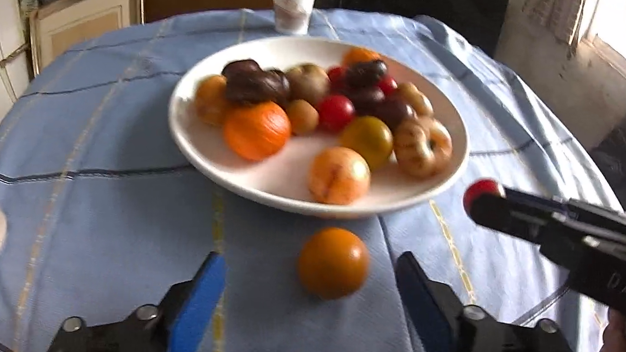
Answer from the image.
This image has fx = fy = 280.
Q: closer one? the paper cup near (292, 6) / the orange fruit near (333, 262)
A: the orange fruit
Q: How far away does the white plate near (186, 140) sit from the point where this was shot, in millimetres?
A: 175 millimetres
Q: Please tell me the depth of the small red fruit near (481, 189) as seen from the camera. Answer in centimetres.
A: 13.2 centimetres
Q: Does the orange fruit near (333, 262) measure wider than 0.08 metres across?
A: no
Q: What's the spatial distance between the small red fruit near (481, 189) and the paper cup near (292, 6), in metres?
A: 0.386 metres
